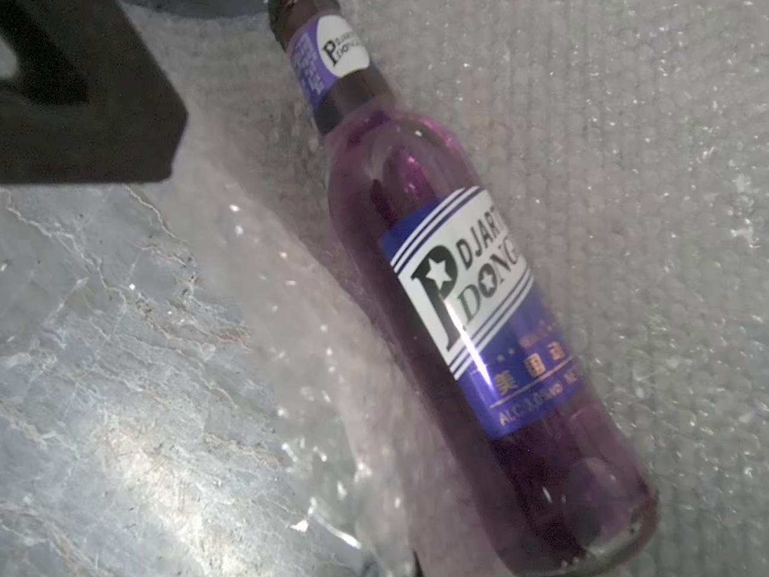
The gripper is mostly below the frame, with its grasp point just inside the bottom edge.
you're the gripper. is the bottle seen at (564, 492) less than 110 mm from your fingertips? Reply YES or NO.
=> YES
